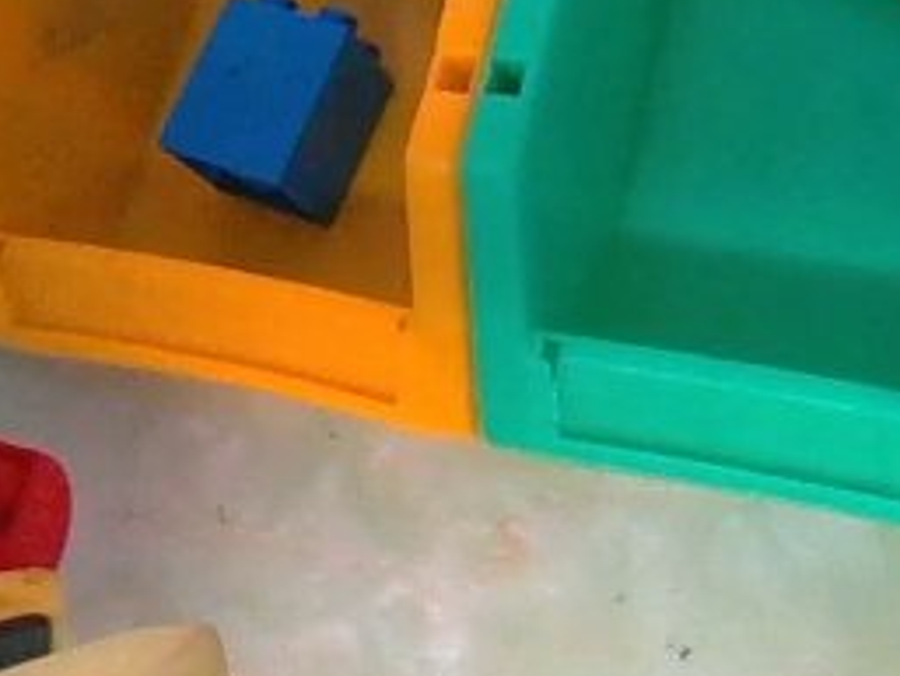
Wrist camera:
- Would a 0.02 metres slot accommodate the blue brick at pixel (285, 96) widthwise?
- nope
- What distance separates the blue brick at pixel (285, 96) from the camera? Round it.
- Roughly 29 centimetres.
